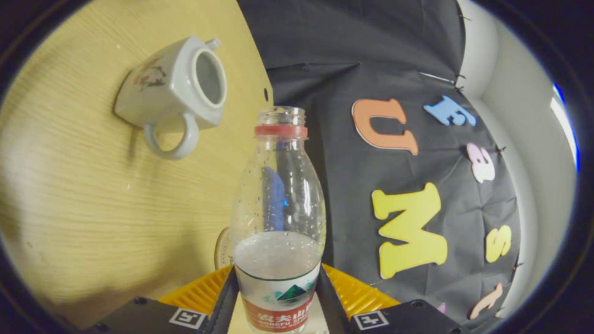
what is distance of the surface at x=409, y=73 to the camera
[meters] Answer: 1.017 meters
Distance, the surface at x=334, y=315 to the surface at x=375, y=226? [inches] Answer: 23.1 inches
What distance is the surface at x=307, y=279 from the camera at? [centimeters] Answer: 10.1 centimeters
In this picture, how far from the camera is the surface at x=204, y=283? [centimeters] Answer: 9.2 centimeters
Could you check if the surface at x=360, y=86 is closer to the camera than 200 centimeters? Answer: yes
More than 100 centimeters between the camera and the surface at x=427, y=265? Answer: no
